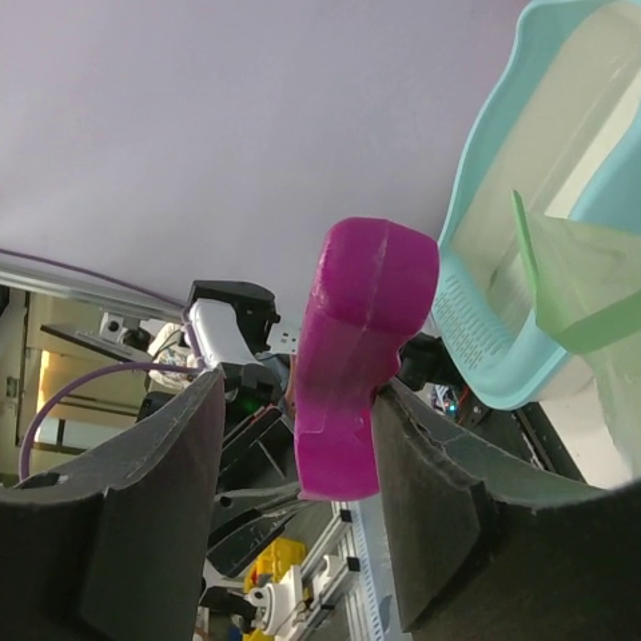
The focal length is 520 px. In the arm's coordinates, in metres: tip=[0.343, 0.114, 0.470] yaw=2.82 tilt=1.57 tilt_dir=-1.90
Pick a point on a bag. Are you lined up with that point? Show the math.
Bag: pixel (637, 303)
Spot straight below the gripper: (323, 387)
Gap right in the picture ≈ 0.005 m
Gap up in the picture ≈ 0.086 m
Picture right, in the arm's axes = (cos(yaw), sin(yaw)) = (cos(2.82), sin(2.82)) = (-0.949, 0.316)
Picture up, in the arm's axes = (-sin(yaw), cos(yaw)) = (-0.316, -0.949)
Move = gap right × picture right + gap up × picture up = 0.005 × (-0.949, 0.316) + 0.086 × (-0.316, -0.949) = (-0.032, -0.080) m
Goal = tip + move = (0.343, 0.114) + (-0.032, -0.080) = (0.311, 0.034) m
Length of the move = √((-0.032)² + (-0.080)²) = 0.086 m
Lined up (within 0.02 m)? 0.086 ≥ 0.02, so no
